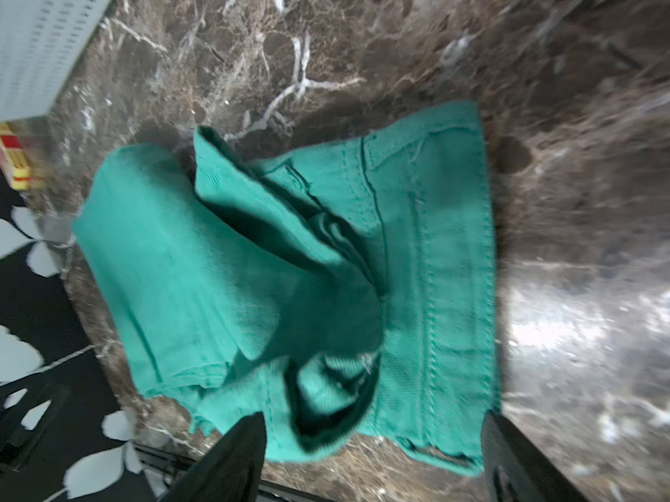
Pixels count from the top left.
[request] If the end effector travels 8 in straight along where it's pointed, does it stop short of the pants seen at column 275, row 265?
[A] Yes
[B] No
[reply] B
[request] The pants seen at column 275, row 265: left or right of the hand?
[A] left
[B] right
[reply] A
